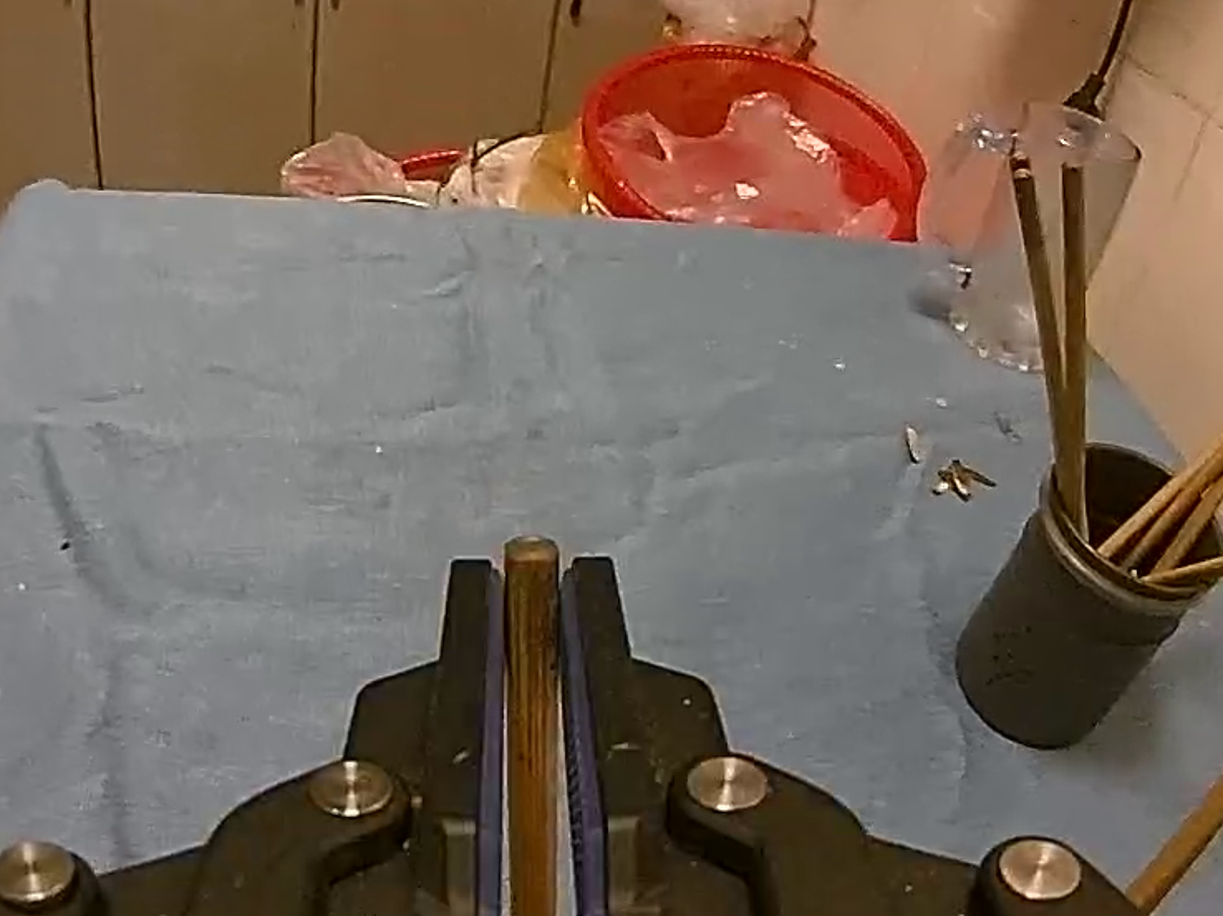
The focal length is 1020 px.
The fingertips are twenty centimetres off the table.
